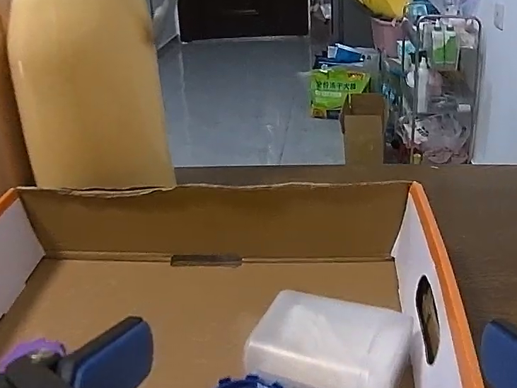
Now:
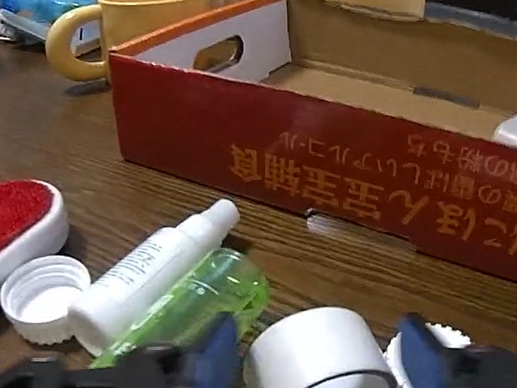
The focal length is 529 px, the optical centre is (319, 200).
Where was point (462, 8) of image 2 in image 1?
[250, 36]
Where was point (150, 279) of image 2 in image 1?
out of view
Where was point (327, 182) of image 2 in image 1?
out of view
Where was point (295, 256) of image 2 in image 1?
out of view
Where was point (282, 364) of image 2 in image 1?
out of view
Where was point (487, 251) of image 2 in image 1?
out of view
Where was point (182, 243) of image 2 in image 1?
out of view
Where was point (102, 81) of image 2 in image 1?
out of view
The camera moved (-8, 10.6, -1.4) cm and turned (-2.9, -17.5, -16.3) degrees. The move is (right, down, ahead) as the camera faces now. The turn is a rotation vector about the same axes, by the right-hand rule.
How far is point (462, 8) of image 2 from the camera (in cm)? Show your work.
Match in image 1: (250, 36)
Lens distortion: too large to triangulate
Depth by eye ≈ 439.9 cm
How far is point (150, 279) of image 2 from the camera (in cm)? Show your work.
Match in image 1: out of view, so can't triangulate
Depth by eye ≈ 19.5 cm
